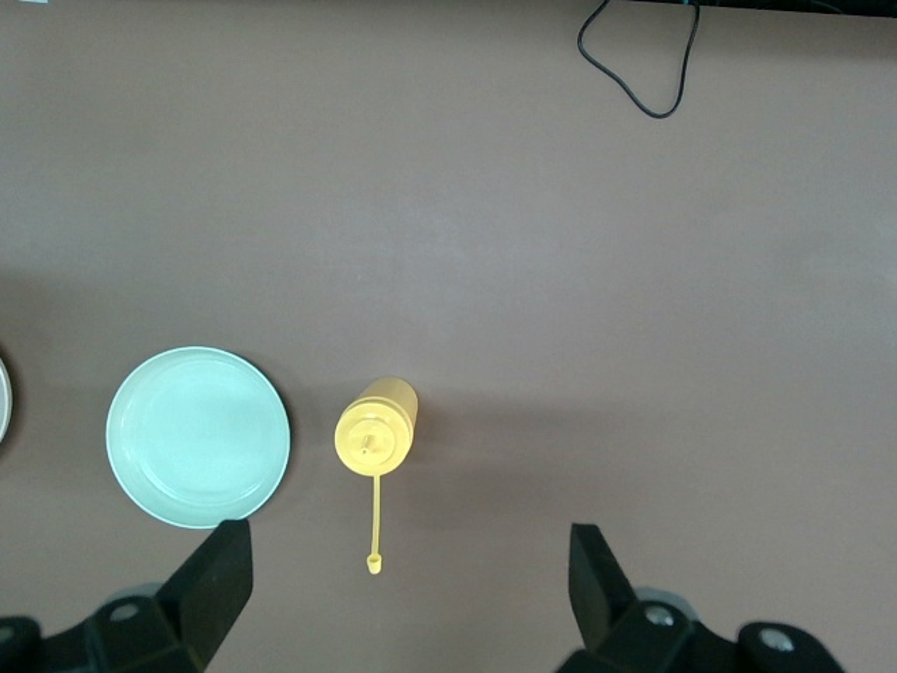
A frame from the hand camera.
To pick up the plate seen at x=198, y=426, how wide is it across? Report lengths in mm.

196 mm

Range to the plate seen at x=198, y=426? Report lengths in mm.

596 mm

